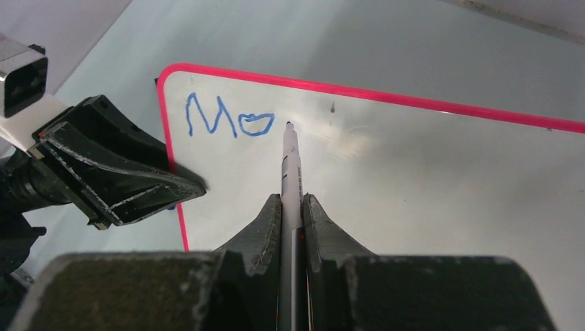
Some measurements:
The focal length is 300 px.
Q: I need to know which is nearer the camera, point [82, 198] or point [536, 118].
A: point [536, 118]
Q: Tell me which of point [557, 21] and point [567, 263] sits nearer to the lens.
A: point [567, 263]
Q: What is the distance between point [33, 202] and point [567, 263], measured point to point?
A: 45.7 cm
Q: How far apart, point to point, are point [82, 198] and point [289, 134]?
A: 20.5 cm
